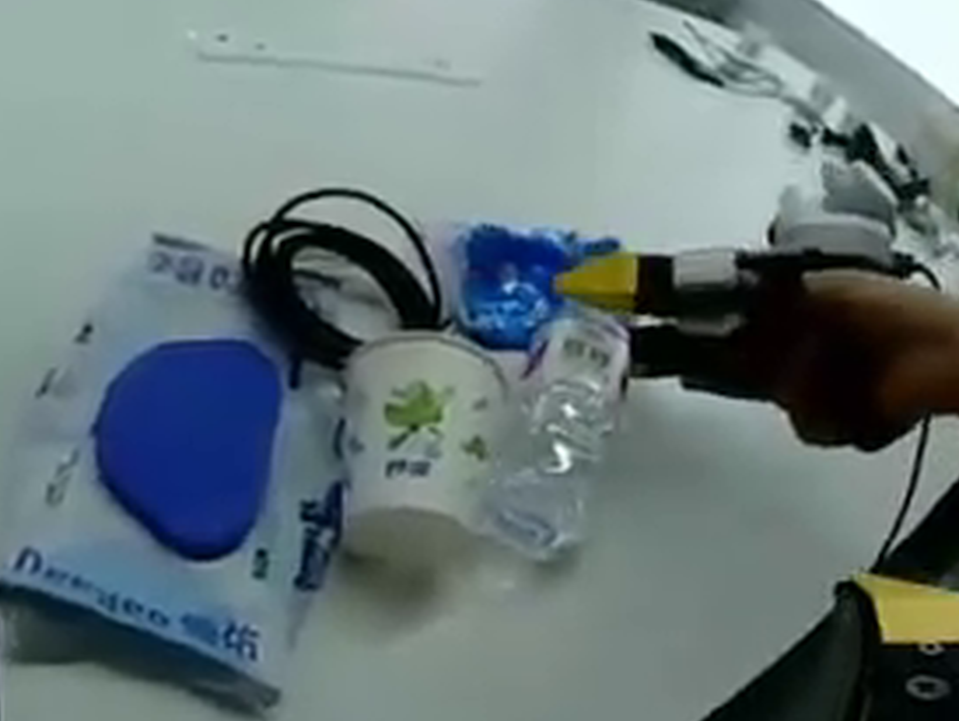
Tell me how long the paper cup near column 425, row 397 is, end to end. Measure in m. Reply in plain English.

In real life, the paper cup near column 425, row 397 is about 0.096m long.

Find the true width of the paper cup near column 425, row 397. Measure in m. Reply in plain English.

Measured across, the paper cup near column 425, row 397 comes to 0.060m.

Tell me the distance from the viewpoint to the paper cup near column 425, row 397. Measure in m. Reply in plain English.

From the lens, the paper cup near column 425, row 397 is about 0.289m away.

